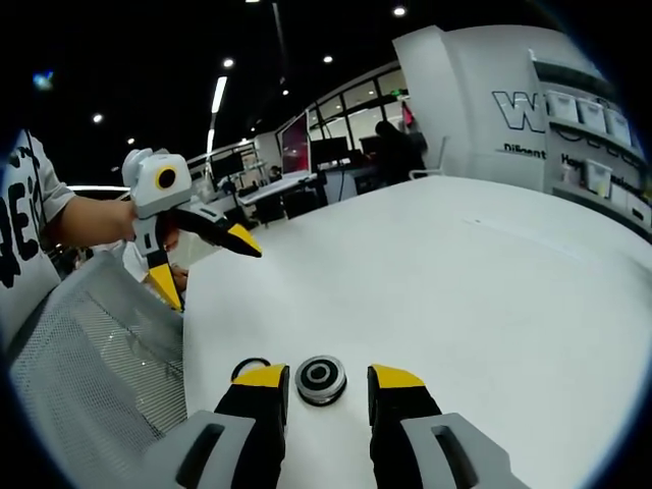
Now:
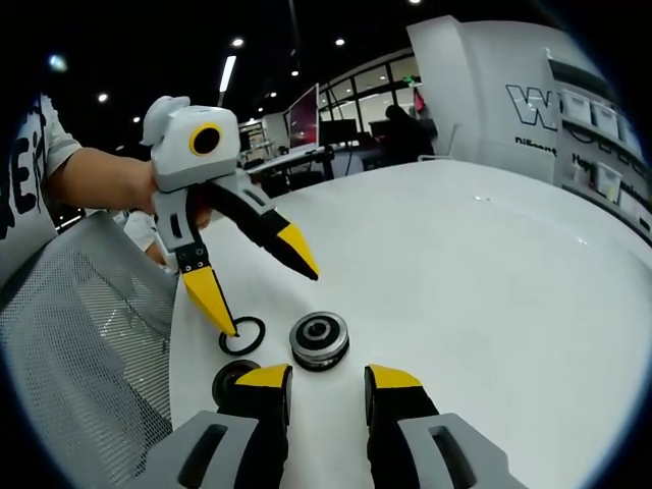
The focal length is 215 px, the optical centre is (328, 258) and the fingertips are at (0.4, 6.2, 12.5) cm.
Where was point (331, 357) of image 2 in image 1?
[332, 395]
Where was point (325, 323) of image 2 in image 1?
[325, 367]
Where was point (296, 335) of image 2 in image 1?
[301, 377]
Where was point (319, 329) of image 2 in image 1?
[320, 372]
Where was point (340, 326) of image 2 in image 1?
[338, 369]
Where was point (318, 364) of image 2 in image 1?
[320, 400]
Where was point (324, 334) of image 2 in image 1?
[324, 377]
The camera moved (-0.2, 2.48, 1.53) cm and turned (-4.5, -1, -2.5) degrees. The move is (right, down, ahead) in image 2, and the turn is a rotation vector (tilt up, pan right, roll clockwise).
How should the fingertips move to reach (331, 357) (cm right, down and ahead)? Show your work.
Same point in image 1: (332, 395)
Lens distortion: too large to triangulate
Depth by eye ≈ 13.2 cm
Right of the camera ≈ 0.2 cm
Down from the camera ≈ 6.6 cm
Offset = (right, down, depth) - fingertips = (0.2, 6.6, 13.2) - (0.4, 6.2, 12.5) = (-0.2, 0.4, 0.7) cm
Would the fingertips close on that exact spot? maybe
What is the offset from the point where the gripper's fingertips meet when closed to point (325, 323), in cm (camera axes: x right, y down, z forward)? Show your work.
Same point in image 1: (325, 367)
Lens distortion: too large to triangulate
Depth by eye ≈ 14.7 cm
Right of the camera ≈ -0.2 cm
Down from the camera ≈ 4.6 cm
Offset = (right, down, depth) - fingertips = (-0.2, 4.6, 14.7) - (0.4, 6.2, 12.5) = (-0.6, -1.6, 2.2) cm
Would the fingertips close on that exact spot? no
